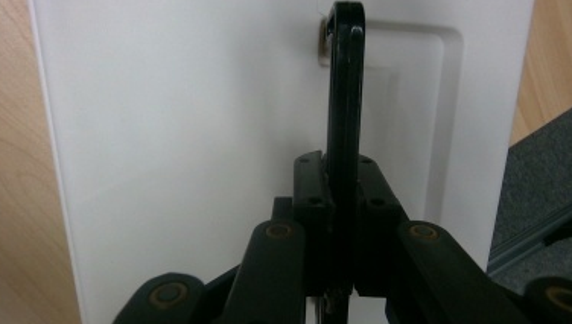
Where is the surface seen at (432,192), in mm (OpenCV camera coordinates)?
(94, 19, 207)

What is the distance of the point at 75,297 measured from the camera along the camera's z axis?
0.198 m

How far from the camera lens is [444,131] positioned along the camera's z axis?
19.9 cm

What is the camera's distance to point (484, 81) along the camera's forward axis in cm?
19.4

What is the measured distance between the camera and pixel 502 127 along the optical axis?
0.200 m

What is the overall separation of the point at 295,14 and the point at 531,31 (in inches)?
6.30

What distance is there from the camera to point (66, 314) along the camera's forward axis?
0.653 feet

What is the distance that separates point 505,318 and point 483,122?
7.06 inches

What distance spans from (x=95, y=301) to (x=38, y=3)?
0.540 feet

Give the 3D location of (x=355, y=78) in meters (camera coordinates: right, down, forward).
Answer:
(0.017, -0.020, 0.080)

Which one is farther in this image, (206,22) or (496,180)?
(496,180)

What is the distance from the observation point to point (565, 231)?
0.984 metres

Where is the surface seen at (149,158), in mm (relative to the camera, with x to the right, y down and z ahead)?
(-75, -2, 184)

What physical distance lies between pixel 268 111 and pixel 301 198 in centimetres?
10.9

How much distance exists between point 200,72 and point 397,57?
0.366 feet

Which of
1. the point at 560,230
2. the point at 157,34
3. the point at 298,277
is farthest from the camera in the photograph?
the point at 560,230

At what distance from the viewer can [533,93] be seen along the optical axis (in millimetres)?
220

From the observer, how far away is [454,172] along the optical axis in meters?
0.203

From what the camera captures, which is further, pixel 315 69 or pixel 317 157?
pixel 315 69

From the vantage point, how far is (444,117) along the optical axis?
198 mm

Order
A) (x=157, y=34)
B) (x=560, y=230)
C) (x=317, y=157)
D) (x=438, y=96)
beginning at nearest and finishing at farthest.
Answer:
1. (x=317, y=157)
2. (x=157, y=34)
3. (x=438, y=96)
4. (x=560, y=230)

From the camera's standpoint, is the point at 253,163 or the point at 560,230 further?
the point at 560,230

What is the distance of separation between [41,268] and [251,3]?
7.43 inches
